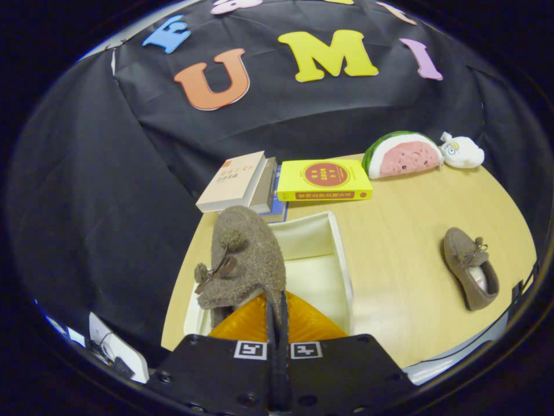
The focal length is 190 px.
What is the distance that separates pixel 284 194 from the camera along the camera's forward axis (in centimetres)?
51.6

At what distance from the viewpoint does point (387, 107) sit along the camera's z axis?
1.937 feet

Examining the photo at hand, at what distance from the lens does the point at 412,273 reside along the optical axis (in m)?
0.29

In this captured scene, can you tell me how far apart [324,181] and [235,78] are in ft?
2.02

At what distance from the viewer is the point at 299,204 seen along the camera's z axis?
0.56m

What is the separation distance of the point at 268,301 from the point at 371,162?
1.814 ft

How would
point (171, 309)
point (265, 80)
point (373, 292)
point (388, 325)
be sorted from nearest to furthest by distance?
point (388, 325), point (373, 292), point (171, 309), point (265, 80)

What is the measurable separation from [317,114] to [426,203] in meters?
0.58

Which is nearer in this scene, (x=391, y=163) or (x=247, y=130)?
(x=391, y=163)

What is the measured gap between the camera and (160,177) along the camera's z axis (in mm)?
780

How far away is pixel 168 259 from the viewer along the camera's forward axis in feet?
2.61

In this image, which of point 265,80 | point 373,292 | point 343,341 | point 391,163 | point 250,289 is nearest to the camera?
point 343,341

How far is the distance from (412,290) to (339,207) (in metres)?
0.33

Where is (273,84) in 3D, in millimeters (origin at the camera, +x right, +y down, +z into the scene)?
(-19, -577, 591)

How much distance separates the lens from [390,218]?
42.2cm

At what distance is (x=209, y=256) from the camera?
1.629 ft

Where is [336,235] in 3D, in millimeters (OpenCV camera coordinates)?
(86, 45, 256)

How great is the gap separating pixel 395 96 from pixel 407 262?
0.78 m

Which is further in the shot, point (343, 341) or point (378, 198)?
point (378, 198)

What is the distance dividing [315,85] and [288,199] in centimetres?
55.9

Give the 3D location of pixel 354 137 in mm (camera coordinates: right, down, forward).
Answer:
(345, -367, 728)

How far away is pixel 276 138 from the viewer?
0.77 metres
